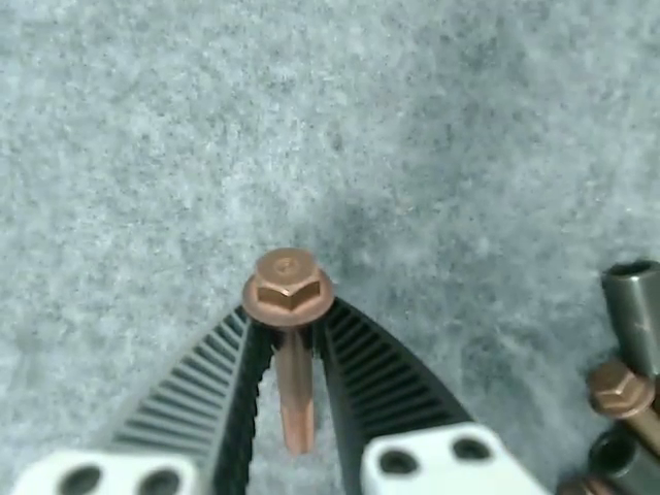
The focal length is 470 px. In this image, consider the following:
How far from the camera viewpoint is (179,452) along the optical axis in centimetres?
7.9

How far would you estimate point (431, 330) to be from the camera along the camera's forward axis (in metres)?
0.156

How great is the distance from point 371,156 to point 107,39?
8.8 cm

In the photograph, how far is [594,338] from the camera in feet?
0.530

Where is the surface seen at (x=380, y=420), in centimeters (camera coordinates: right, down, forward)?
(1.1, 3.2, 8.7)

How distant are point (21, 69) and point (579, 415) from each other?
0.214 meters

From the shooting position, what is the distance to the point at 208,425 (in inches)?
3.34

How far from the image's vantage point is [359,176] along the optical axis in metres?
0.151

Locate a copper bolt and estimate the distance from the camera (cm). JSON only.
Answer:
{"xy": [290, 291], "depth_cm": 10.6}

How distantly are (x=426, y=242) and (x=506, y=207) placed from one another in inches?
1.15

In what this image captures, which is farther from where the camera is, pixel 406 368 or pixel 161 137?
pixel 161 137

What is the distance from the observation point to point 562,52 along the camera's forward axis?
0.510 feet

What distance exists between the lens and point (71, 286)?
146 millimetres

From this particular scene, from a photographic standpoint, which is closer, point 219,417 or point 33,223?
point 219,417

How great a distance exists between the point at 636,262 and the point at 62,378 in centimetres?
19.2

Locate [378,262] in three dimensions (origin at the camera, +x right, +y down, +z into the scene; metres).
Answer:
(0.019, 0.005, 0.153)

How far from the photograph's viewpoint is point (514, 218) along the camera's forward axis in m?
0.156
